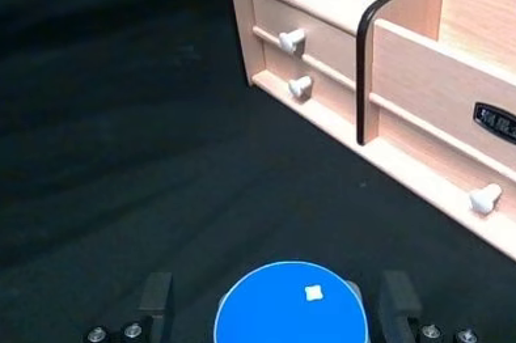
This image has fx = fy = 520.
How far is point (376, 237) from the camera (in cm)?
26.9
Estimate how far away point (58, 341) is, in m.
0.248
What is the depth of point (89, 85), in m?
0.414
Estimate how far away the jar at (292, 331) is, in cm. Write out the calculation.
Real span ~ 5.4 cm
Endpoints: (214, 328), (368, 335)
Span in the image = sqrt((368 - 214)**2 + (335 - 328)**2) = 154 px
Depth = focal length * real span / span in the image = 520 * 5.4 / 154 = 18.2 cm
